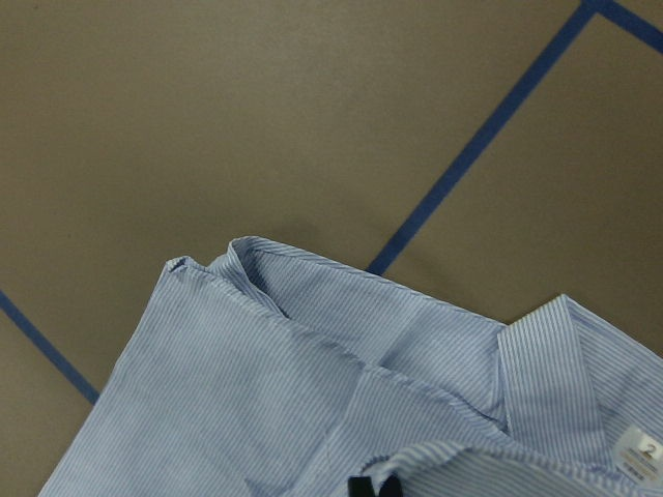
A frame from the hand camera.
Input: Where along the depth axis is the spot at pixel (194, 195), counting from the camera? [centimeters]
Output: 31.5 cm
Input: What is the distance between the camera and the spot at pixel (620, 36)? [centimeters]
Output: 26.7 cm
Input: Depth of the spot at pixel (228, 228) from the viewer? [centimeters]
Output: 30.7 cm
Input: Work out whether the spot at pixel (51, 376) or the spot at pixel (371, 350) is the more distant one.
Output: the spot at pixel (51, 376)
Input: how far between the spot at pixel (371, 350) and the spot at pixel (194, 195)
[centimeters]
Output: 15.2 cm
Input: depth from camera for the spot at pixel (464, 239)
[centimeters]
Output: 27.4 cm
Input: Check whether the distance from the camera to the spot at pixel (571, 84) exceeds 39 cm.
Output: no
